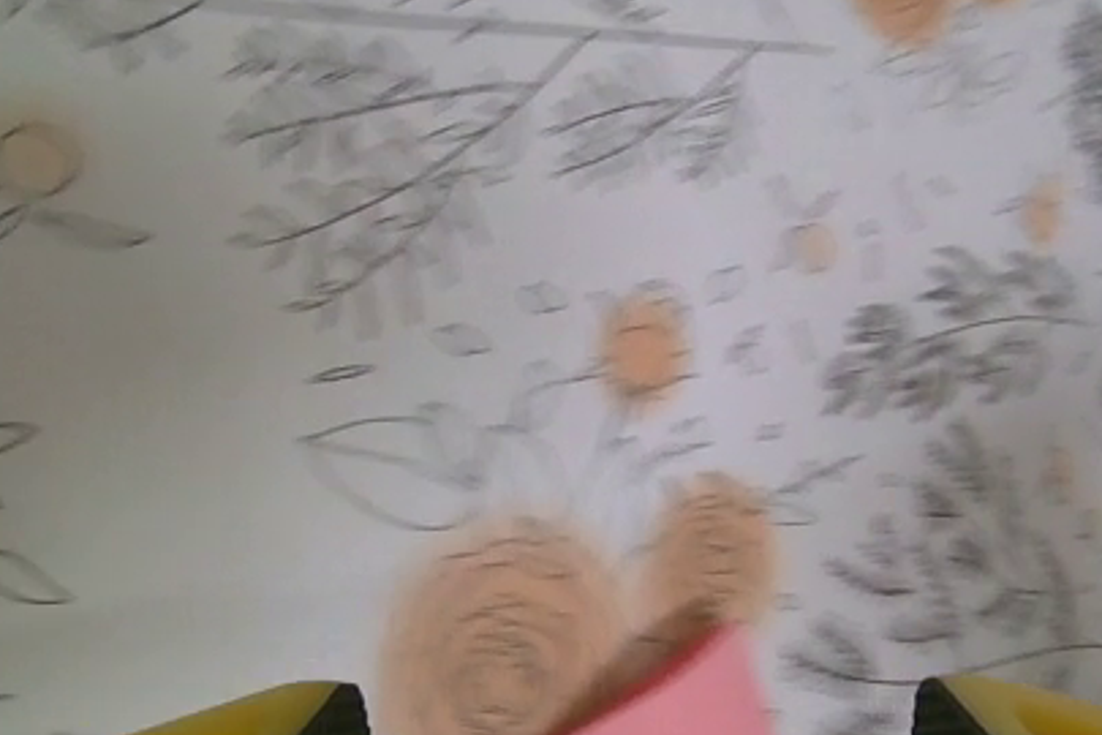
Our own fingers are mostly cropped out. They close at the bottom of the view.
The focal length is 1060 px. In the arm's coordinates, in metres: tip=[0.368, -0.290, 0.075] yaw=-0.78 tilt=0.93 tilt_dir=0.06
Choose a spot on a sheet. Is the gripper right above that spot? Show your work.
Sheet: at (428, 191)
Going straight down, the gripper lands at: (355, 674)
Error right in the picture ≈ 0.007 m
Error up in the picture ≈ 0.065 m
Picture right, in the arm's axes = (cos(yaw), sin(yaw)) = (cos(-0.78), sin(-0.78)) = (0.711, -0.703)
Picture up, in the arm's axes = (-sin(yaw), cos(yaw)) = (0.703, 0.711)
Move = error right * picture right + error up * picture up = 0.007 * (0.711, -0.703) + 0.065 * (0.703, 0.711) = (0.051, 0.041) m
New position = tip + move = (0.368, -0.290) + (0.051, 0.041) = (0.419, -0.249) m
Length of the move = sqrt(0.051^2 + 0.041^2) = 0.065 m
Lined up (within 0.02 m)? 0.065 >= 0.02, so no
